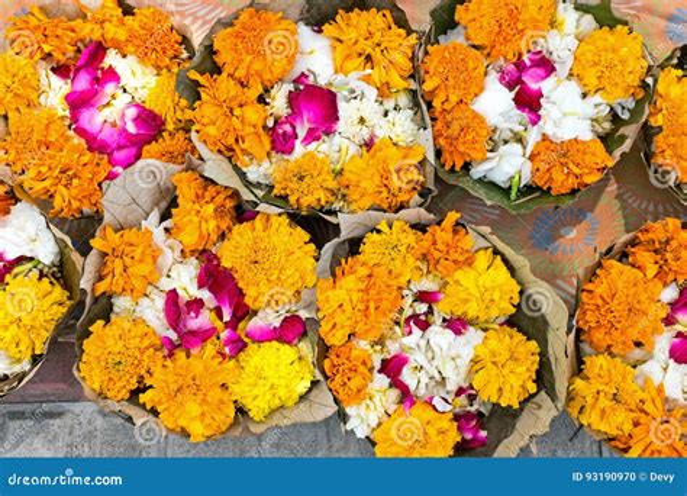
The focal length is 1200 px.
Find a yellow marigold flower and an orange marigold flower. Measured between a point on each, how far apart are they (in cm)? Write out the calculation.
Yellow marigold flower: pixel (270, 260), depth ≈ 76.6 cm
Orange marigold flower: pixel (193, 393), depth ≈ 76.0 cm
Difference across the image ≈ 9.7 cm
Depth difference = 76.6 - 76.0 = 0.6 cm
Straight-line distance = √(difference across the image² + depth difference²) = √(9.7² + 0.6²) = 9.7 cm
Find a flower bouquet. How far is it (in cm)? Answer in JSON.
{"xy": [202, 318], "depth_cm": 78.5}
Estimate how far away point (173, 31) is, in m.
0.808
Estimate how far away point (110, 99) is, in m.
0.805
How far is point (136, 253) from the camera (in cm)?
77.1
